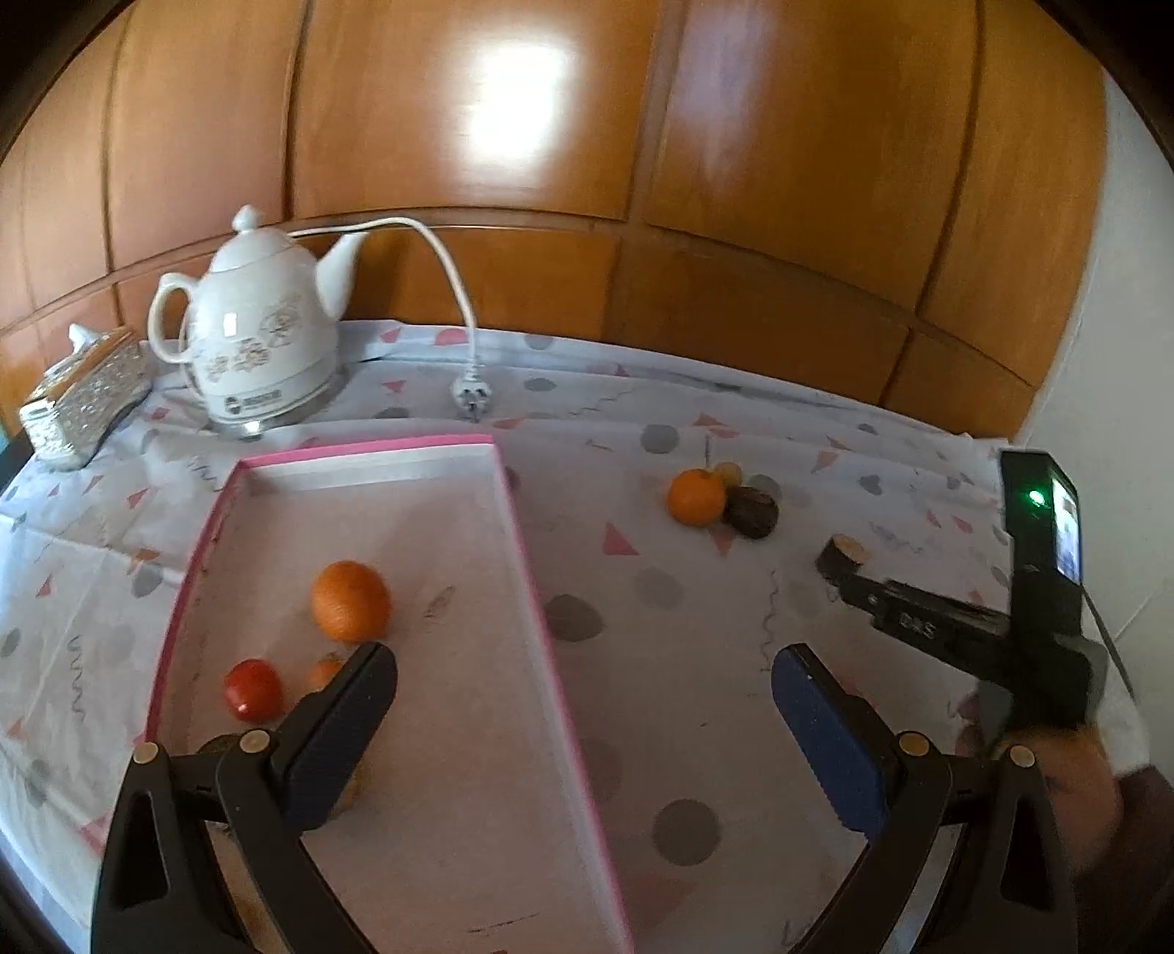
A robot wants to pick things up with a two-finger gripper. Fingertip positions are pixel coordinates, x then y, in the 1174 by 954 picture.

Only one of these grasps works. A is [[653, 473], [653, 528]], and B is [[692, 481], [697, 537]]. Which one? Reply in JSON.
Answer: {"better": "B", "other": "misses"}

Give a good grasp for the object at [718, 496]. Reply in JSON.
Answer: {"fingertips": [[660, 477], [725, 539]]}

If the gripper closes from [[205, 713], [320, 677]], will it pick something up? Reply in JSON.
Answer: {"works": true}

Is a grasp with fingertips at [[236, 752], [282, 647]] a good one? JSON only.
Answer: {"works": true}

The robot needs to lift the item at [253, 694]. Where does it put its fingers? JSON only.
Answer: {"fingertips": [[225, 735], [294, 663]]}

